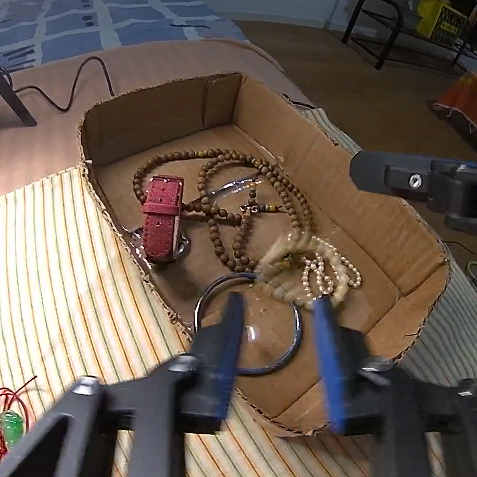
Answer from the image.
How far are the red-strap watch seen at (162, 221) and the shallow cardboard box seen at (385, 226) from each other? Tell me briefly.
Just about 166 millimeters.
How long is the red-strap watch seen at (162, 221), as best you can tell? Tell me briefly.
About 54 millimeters.
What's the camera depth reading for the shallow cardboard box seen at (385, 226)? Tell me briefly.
That's 245 millimeters.
